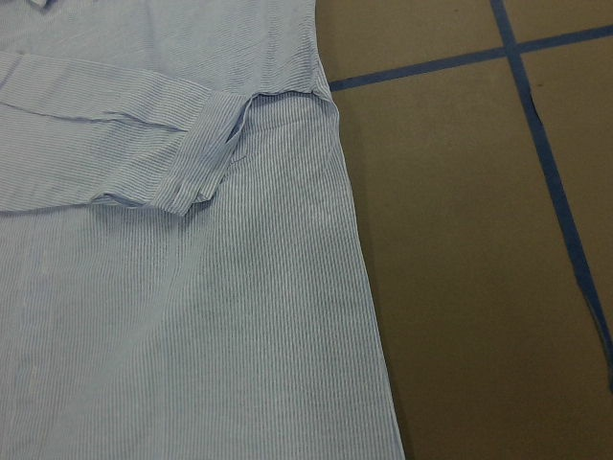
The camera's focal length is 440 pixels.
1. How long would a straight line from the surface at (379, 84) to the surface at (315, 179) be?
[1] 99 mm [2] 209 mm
[1] 99 mm
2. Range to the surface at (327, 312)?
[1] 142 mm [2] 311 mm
[2] 311 mm
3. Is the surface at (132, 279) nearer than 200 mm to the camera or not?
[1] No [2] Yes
[1] No
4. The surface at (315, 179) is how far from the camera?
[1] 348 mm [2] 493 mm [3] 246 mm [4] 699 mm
[1] 348 mm
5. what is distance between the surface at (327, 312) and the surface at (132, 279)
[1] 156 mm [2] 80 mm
[1] 156 mm
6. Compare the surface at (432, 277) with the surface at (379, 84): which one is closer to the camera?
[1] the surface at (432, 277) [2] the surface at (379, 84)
[1] the surface at (432, 277)
